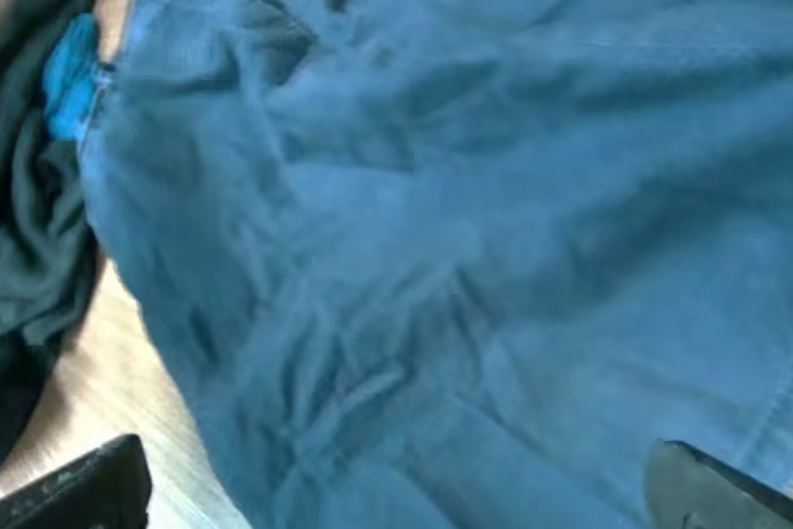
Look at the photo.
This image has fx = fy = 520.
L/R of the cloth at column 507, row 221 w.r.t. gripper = right
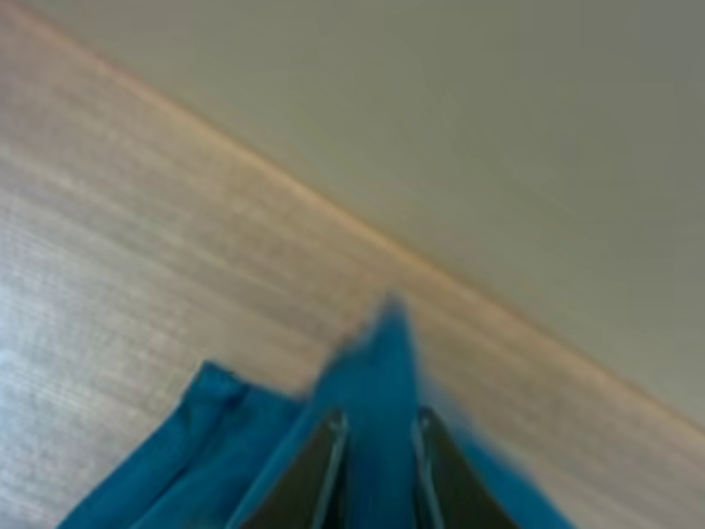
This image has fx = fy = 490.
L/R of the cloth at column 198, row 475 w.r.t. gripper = left
